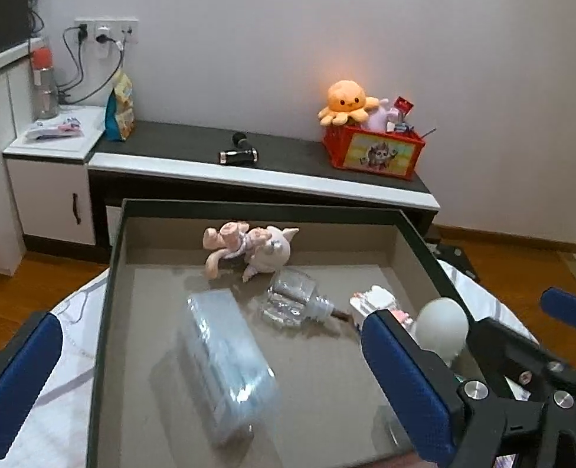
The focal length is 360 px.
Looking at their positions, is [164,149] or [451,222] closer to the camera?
[164,149]

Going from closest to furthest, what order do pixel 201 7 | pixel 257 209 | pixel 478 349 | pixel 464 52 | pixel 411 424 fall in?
pixel 411 424, pixel 478 349, pixel 257 209, pixel 201 7, pixel 464 52

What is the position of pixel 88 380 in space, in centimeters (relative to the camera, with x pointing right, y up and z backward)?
(-13.3, -10.6, -21.1)

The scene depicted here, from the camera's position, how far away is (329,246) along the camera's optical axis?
1.196 feet

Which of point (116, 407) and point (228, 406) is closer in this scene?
point (228, 406)

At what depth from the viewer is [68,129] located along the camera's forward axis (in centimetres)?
97.3

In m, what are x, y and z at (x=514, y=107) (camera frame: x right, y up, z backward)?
(1.121, 0.556, -1.419)

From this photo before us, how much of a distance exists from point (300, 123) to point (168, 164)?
0.560 m

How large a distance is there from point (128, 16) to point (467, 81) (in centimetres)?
136.1

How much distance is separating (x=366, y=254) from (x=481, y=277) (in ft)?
5.117

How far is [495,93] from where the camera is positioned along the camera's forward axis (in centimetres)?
137.1

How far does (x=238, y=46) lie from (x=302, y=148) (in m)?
0.434

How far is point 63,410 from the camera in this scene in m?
0.187

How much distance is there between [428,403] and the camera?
76 mm

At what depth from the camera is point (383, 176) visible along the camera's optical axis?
127.9 cm

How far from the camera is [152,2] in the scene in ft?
3.244

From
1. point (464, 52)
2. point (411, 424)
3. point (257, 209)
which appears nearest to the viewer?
point (411, 424)

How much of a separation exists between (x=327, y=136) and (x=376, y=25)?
47.2 centimetres

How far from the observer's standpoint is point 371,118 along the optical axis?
3.871 ft

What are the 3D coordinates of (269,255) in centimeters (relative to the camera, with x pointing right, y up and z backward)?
(-1.5, -1.8, -30.6)

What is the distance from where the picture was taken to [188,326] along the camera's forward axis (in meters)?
0.213

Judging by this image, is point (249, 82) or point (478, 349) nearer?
point (478, 349)

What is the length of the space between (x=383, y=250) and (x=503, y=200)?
69.56 inches
